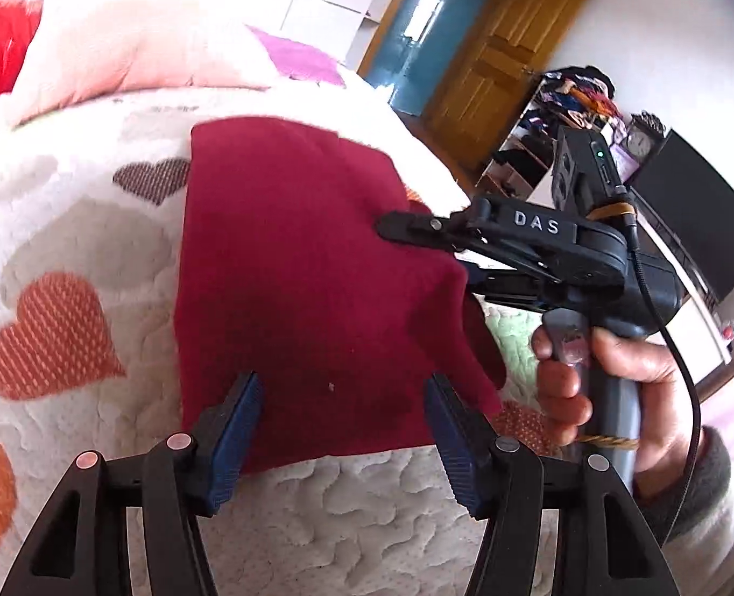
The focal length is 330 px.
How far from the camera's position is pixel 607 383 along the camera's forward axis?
0.142m

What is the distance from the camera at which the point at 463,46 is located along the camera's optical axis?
2.335 m

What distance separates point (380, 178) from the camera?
233mm

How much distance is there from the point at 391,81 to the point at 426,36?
58.3 centimetres

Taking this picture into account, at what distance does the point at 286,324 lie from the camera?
14.8 cm

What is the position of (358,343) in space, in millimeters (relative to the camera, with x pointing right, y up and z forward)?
(-4, -22, 156)

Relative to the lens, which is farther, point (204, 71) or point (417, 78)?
point (417, 78)

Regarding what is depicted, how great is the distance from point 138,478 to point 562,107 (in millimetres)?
2203

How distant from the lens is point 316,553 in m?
0.120

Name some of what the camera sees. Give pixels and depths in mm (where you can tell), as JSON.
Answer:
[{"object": "heart-patterned quilt", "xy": [50, 250]}, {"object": "wooden door", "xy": [496, 51], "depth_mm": 2018}, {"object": "dark red garment", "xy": [303, 282], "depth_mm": 159}]

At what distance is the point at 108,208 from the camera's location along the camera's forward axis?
0.191m

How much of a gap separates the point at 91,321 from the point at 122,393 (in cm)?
4.9

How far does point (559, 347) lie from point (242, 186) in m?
0.204

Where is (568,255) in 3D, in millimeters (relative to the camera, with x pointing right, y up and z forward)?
(90, 19, 127)

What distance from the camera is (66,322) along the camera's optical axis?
0.128 metres

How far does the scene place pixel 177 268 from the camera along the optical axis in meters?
0.191

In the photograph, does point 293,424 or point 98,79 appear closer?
point 293,424

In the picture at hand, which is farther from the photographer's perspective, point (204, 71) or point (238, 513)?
point (204, 71)
